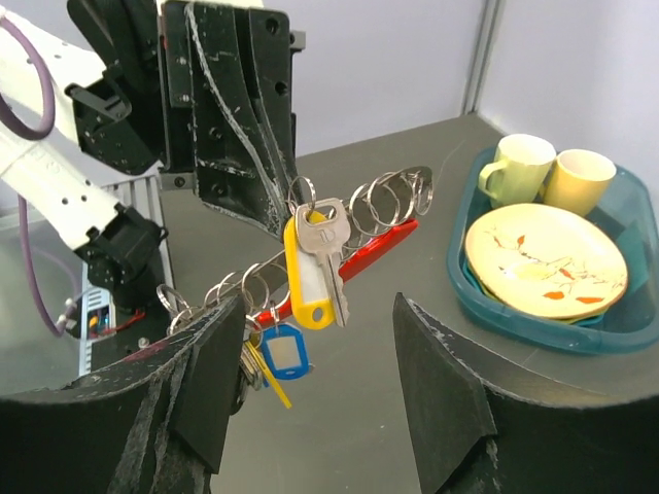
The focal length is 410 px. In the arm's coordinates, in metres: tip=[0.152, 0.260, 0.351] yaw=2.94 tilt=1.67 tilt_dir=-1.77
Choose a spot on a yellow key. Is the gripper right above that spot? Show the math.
Yellow key: at (312, 306)
Where the gripper would land: (320, 327)
Error right in the picture ≈ -0.002 m
Error up in the picture ≈ 0.007 m
Picture right, in the arm's axes = (cos(yaw), sin(yaw)) = (cos(2.94), sin(2.94)) = (-0.980, 0.200)
Picture up, in the arm's axes = (-sin(yaw), cos(yaw)) = (-0.200, -0.980)
Move = error right × picture right + error up × picture up = -0.002 × (-0.980, 0.200) + 0.007 × (-0.200, -0.980) = (0.001, -0.007) m
Target = tip + move = (0.152, 0.260) + (0.001, -0.007) = (0.153, 0.253) m
Length of the move = √(0.001² + (-0.007)²) = 0.007 m
Lined up (within 0.02 m)? 0.007 < 0.02, so yes
